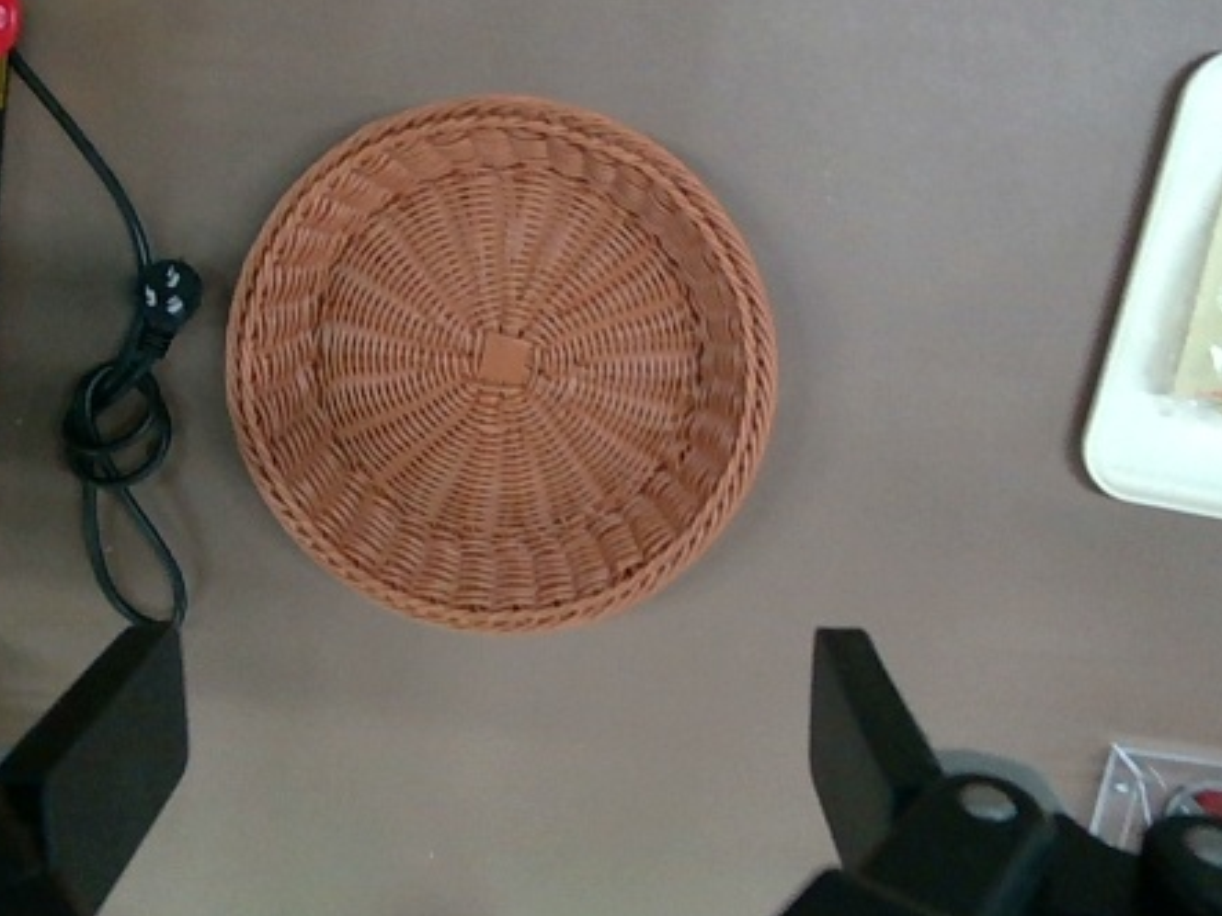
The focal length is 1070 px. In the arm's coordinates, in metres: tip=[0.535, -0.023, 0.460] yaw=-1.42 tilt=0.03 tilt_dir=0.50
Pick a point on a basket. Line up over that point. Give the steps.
Basket: at (500, 360)
Going straight down, the gripper lands at: (569, 285)
Offset right in the image: about -0.039 m
Offset up in the image: about -0.042 m
Image right, in the arm's axes = (cos(yaw), sin(yaw)) = (cos(-1.42), sin(-1.42)) = (0.150, -0.989)
Image up, in the arm's axes = (-sin(yaw), cos(yaw)) = (0.989, 0.150)
Move = offset right * image right + offset up * image up = -0.039 * (0.150, -0.989) + (-0.042) * (0.989, 0.150) = (-0.047, 0.032) m
New position = tip + move = (0.535, -0.023) + (-0.047, 0.032) = (0.488, 0.009) m
Length of the move = sqrt((-0.047)^2 + 0.032^2) = 0.057 m
Lined up to begin with (within 0.02 m)? 0.057 >= 0.02, so no
